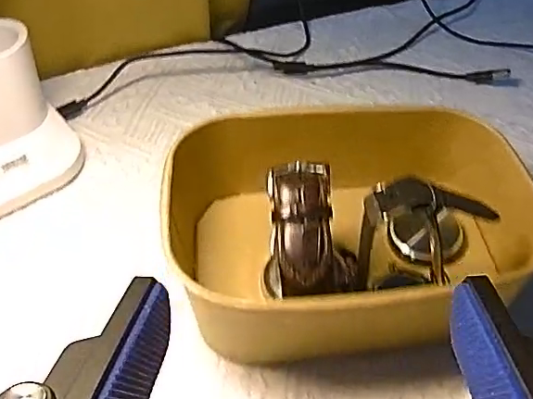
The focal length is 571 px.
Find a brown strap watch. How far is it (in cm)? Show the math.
Pixel: (303, 224)
Opposite edges: (301, 160), (312, 295)
Size in the image = √((312 − 301)² + (295 − 160)²) = 135 px
Real size ≈ 5.3 cm
Distance = focal length × real size ÷ size in the image = 571 × 5.3 ÷ 135 = 22.4 cm
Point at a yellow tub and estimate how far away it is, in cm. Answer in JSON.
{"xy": [365, 316], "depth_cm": 20.4}
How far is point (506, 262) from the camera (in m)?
0.260
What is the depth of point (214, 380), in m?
0.222
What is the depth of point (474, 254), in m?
0.276
